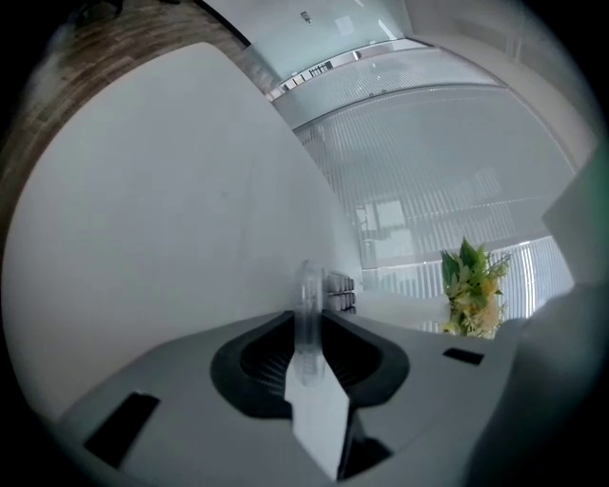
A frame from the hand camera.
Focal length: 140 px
The scene depth at the point at column 389, row 177 is 53.6 cm.
From where the picture was taken, the point at column 421, row 133 is about 47.2 cm away.
Looking through the camera, the point at column 378, row 193 is about 55.3 cm away.
Looking at the point at column 411, row 238 and the point at column 355, row 217, the camera sits closer to the point at column 411, row 238.
In this image, the depth of the point at column 364, row 166 is roughly 60.2 cm.
The point at column 389, row 177 lies at a distance from the point at column 348, row 204 of about 21.9 cm.
Measured from the camera, the point at column 348, row 204 is 61.2 cm away.
